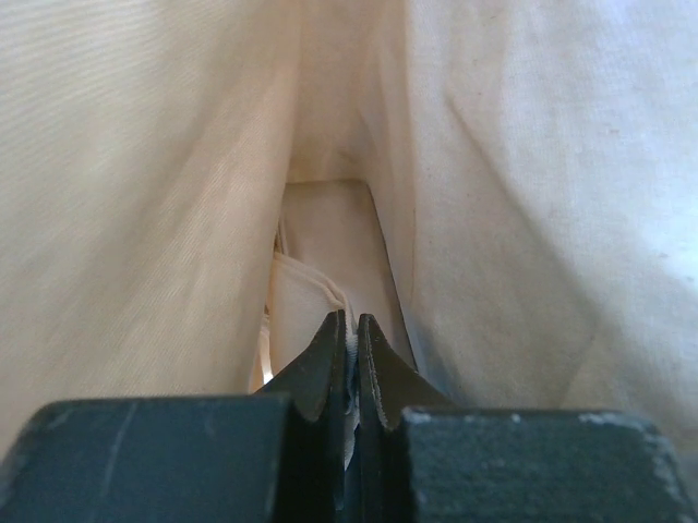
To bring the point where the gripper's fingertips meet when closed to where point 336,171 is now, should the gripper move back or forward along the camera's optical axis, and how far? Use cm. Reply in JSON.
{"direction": "forward", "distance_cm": 3.5}

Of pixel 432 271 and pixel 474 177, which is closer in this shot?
pixel 474 177

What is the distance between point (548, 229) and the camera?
0.06 metres

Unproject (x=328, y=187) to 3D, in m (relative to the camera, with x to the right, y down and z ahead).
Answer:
(-0.012, -0.035, 0.186)

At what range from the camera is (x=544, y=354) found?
71mm

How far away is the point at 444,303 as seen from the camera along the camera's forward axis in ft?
0.35

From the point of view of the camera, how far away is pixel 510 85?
0.222 ft

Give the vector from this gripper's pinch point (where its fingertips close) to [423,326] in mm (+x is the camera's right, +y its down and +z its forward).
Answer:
(20, -1, -27)

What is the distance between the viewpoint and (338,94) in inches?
6.17

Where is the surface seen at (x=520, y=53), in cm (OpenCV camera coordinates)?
(2.5, -3.3, 6.5)

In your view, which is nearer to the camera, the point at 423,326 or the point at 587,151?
the point at 587,151

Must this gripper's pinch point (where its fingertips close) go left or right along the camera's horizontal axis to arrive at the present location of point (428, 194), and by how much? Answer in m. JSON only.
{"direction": "right", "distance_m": 0.018}

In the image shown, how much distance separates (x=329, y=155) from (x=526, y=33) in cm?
12.1

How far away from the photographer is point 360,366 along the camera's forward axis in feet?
0.31

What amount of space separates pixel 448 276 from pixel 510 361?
1.03 inches

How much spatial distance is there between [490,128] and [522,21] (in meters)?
0.02

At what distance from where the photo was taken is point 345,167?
0.18m

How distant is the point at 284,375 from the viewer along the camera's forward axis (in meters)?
0.09

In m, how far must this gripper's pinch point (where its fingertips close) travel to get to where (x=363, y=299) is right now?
0.01

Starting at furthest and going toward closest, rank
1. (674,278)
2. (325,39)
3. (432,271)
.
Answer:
(325,39), (432,271), (674,278)

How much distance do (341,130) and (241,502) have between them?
0.15m

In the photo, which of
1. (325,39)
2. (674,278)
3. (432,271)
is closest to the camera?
(674,278)

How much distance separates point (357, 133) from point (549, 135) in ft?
0.37

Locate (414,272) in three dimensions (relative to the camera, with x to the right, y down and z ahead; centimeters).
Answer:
(1.6, 0.1, 11.9)

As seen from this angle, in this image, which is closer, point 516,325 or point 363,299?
point 516,325

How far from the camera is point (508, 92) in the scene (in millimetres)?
68

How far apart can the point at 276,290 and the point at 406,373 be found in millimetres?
73
